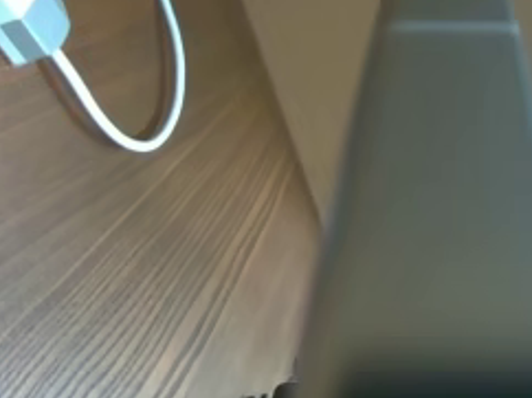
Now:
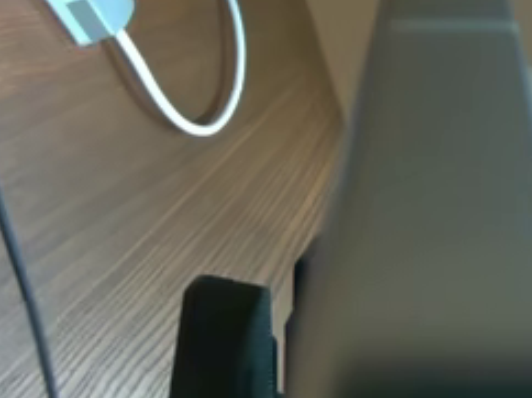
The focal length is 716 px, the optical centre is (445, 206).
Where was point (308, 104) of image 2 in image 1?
[251, 116]
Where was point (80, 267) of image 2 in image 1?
[20, 286]
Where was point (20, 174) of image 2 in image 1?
out of view
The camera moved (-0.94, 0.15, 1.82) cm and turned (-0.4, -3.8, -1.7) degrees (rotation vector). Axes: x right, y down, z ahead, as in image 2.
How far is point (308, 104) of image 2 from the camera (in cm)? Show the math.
Same point in image 1: (251, 116)
Lens distortion: small
With the camera's turn undone = (251, 116) rotated by (0.4, 3.8, 1.7) degrees = (304, 107)
Disparity in x = 304 - 308 = -4 px, too small to triangulate
Depth ~ 82.8 cm
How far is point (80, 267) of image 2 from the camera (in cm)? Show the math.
Same point in image 1: (20, 286)
Lens distortion: small
With the camera's turn undone = (20, 286) rotated by (0.4, 3.8, 1.7) degrees = (80, 267)
Disparity in x = 80 - 80 = 0 px, too small to triangulate
Depth ~ 40.8 cm
